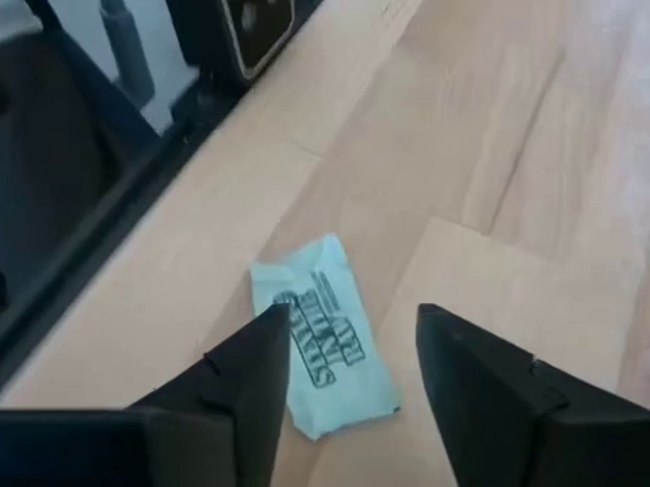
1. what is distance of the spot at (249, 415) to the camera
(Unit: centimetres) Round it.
Approximately 7 cm
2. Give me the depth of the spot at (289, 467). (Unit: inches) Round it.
Approximately 5 in
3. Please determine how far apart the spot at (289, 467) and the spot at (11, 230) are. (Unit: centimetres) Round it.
Approximately 13 cm
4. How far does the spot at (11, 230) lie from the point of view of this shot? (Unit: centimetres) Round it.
Approximately 16 cm
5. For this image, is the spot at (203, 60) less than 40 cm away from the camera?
Yes
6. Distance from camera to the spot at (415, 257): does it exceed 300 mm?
No
